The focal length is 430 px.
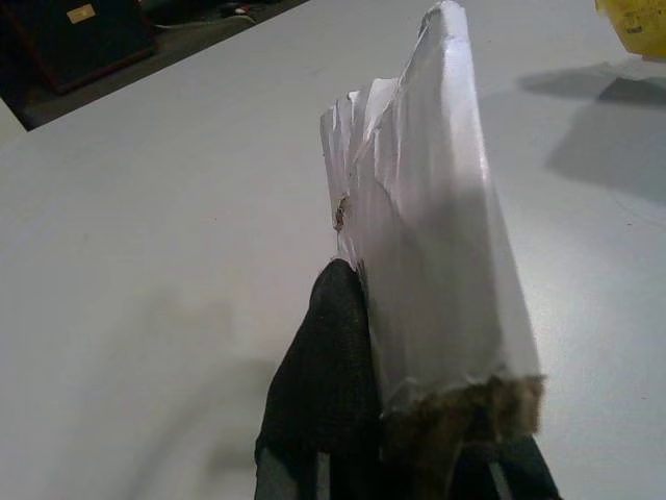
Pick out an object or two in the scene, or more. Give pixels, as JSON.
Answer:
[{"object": "white torn scrap", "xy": [436, 208]}]

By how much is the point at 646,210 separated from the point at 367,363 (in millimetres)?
182

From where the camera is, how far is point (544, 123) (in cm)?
24.8

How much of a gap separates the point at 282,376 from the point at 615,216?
181 mm

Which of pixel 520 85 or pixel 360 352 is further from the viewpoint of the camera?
pixel 520 85

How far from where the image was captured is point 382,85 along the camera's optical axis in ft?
0.361

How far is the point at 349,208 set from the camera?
101 millimetres

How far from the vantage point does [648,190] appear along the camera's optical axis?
194mm

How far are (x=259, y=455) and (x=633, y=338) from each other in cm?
14.1

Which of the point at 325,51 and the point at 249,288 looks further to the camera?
the point at 325,51

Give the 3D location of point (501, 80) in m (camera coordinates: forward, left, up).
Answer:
(0.295, -0.115, 0.119)

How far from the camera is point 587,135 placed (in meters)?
0.232

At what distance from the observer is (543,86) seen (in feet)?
0.910

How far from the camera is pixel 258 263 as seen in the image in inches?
8.17

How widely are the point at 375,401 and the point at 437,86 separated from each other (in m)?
0.047

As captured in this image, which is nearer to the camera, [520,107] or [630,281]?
[630,281]

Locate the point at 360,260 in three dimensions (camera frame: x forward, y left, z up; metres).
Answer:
(0.081, -0.004, -0.002)

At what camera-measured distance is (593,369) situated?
0.458 feet
